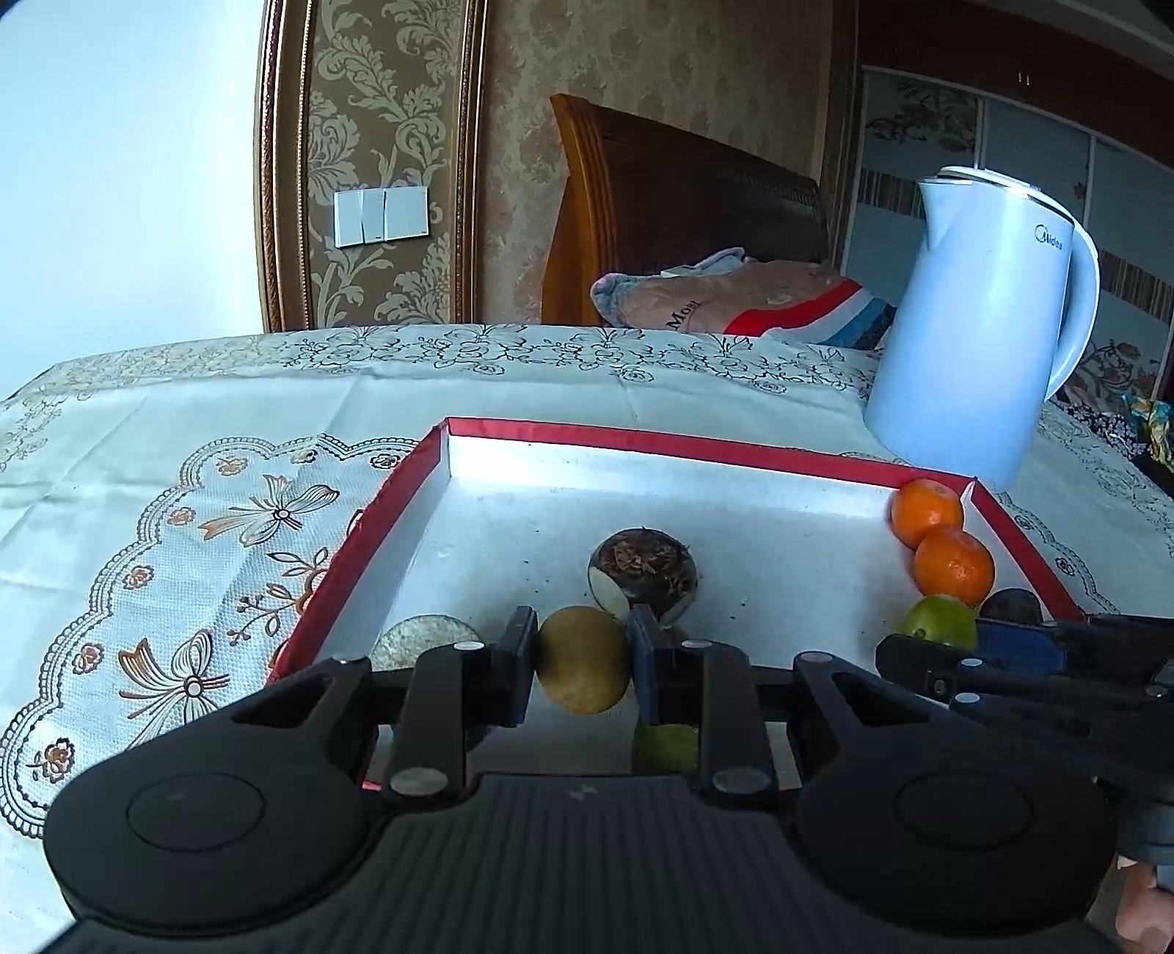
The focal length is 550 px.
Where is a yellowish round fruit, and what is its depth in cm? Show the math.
Position in the image: (582, 658)
Edges: (584, 606), (584, 715)
Apparent size = 715 - 606 = 109 px
Actual size ≈ 2.8 cm
Depth = focal length · actual size / apparent size = 550 · 2.8 / 109 = 14.1 cm
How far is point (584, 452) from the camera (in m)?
0.279
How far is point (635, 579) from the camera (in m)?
0.202
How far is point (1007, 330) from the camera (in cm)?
29.1
